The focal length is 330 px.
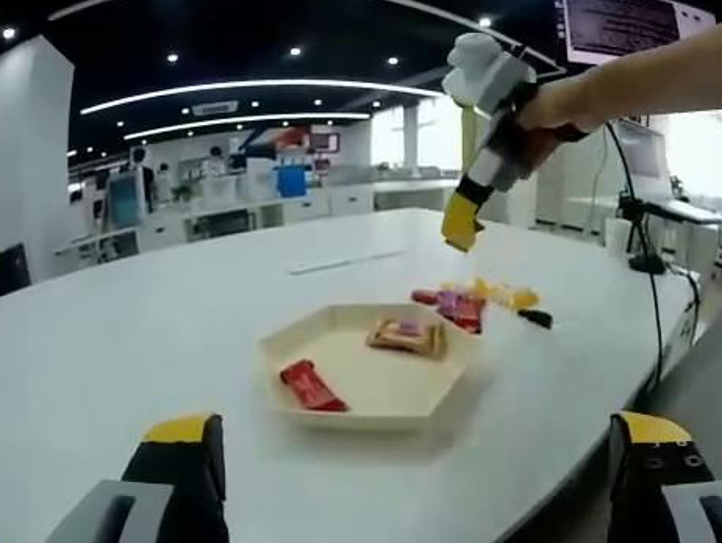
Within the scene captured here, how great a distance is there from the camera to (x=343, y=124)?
5.61m

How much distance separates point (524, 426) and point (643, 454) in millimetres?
183

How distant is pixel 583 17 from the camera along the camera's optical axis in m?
0.58

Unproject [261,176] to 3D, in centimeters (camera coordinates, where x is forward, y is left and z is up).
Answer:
(247.4, 80.6, 74.7)

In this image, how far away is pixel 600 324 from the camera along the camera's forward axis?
13.71 inches

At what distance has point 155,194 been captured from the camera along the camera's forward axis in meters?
3.95

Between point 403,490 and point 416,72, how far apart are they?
18.707 feet

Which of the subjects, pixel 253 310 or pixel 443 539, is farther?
pixel 253 310

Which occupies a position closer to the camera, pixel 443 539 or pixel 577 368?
pixel 443 539

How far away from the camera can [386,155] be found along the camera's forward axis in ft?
18.10

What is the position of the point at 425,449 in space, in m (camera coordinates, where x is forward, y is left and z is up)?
(0.213, -0.043, -0.131)

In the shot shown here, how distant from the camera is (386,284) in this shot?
0.56 metres

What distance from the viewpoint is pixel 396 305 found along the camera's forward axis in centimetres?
38.9

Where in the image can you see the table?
(91, 349)

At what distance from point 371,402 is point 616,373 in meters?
0.25

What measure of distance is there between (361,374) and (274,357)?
9.3 centimetres

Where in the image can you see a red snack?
[313,385]

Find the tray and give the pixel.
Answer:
(357, 412)

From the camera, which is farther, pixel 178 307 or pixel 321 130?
pixel 321 130

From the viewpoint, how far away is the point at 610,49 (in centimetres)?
57.5
